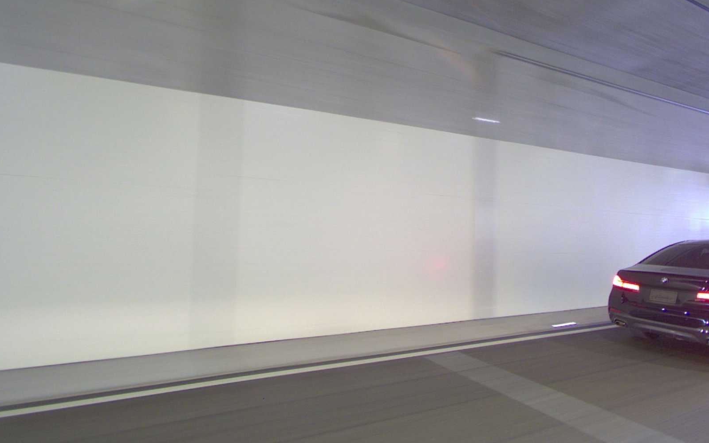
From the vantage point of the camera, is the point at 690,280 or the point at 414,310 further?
the point at 414,310

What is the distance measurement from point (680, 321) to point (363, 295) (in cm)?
381

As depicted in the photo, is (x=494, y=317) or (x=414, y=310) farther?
(x=494, y=317)

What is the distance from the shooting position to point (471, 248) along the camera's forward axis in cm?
730

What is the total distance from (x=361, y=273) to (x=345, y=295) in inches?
15.0

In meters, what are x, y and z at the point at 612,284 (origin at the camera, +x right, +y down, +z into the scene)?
(3.07, 0.72, 5.02)

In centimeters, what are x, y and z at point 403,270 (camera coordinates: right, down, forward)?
(77, 72, 668)

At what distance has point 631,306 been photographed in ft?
15.7

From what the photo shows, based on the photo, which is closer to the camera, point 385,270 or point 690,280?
point 690,280

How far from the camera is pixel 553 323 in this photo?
686cm

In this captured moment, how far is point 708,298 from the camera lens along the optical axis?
433 centimetres

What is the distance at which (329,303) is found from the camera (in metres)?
6.16

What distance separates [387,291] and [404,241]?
79cm

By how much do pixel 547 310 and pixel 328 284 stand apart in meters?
4.55

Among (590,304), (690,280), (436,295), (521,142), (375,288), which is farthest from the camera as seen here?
(521,142)

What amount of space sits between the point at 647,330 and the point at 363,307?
3530mm

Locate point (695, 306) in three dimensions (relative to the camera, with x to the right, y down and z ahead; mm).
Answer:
(3522, 844, 4326)

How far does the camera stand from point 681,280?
449 centimetres

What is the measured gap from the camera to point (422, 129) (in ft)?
22.6

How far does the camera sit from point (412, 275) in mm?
6750

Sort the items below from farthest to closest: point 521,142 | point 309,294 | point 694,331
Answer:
1. point 521,142
2. point 309,294
3. point 694,331

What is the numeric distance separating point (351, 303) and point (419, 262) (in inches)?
51.4

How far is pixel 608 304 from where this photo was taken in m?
4.99
